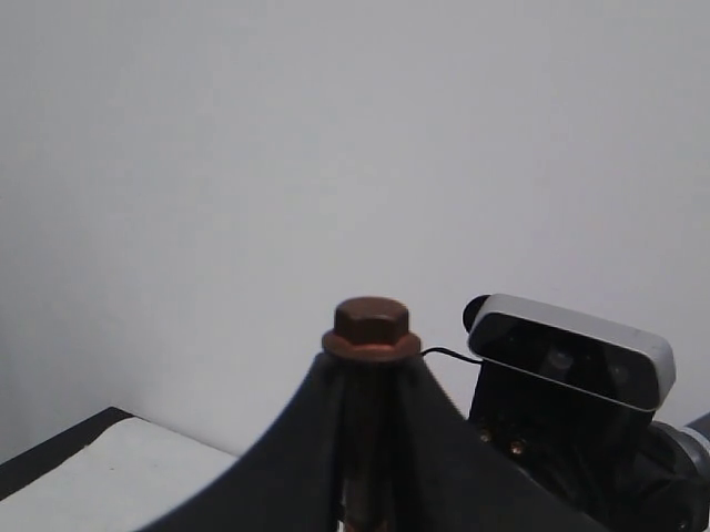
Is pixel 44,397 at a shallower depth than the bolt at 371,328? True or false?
false
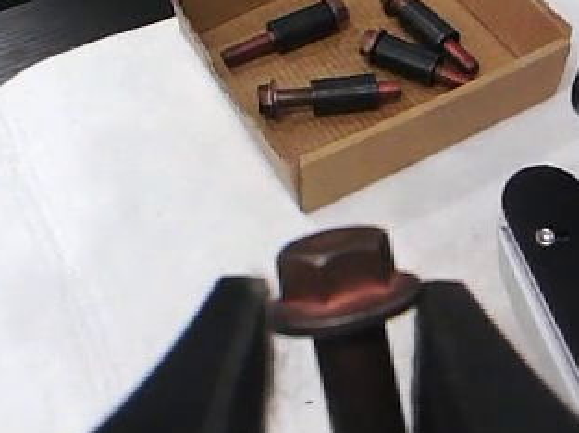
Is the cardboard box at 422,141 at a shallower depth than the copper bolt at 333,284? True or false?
false
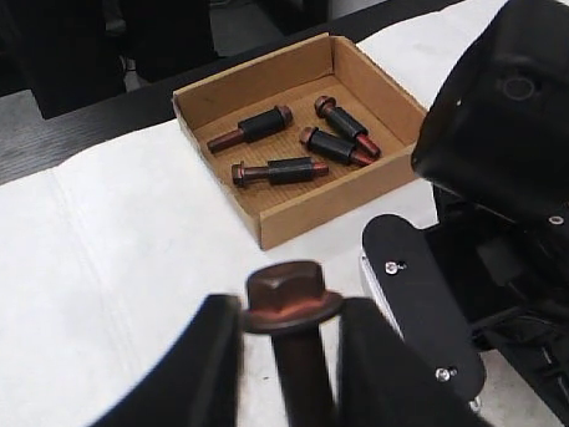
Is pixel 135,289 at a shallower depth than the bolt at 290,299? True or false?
false
